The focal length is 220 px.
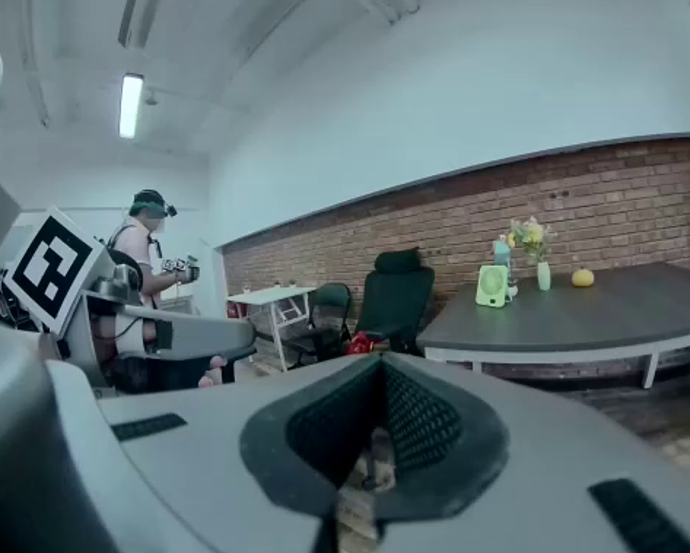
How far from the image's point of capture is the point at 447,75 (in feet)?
3.01

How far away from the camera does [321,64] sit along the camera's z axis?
1.53m

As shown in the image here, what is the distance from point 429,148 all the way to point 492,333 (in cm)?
109.7

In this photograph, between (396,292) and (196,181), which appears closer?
(396,292)

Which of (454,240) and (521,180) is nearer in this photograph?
(521,180)

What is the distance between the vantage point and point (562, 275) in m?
0.86

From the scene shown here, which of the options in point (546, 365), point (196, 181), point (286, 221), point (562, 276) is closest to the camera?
point (562, 276)

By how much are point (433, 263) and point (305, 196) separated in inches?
49.04

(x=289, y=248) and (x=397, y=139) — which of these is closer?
(x=397, y=139)

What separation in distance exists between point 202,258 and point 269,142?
247.8 cm

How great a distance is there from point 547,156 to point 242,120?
11.508ft

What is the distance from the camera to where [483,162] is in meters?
0.93

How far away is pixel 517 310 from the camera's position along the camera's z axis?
652mm

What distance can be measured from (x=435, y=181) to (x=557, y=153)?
30.09 inches

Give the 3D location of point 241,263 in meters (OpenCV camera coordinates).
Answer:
(-1.581, -0.175, 3.305)

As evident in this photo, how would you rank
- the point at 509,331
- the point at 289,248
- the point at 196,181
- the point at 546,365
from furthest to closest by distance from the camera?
the point at 196,181 > the point at 289,248 > the point at 546,365 > the point at 509,331

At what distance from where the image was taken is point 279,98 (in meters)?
1.99

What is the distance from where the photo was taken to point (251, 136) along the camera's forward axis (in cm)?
244.1

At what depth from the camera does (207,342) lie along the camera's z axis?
0.659 ft

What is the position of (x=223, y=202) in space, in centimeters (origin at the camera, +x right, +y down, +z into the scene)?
(-190.8, -109.4, 318.1)

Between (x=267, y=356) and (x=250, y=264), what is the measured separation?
4.291 feet

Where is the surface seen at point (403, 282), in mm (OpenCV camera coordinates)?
(358, 40, 1332)

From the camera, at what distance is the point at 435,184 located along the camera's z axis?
1257mm
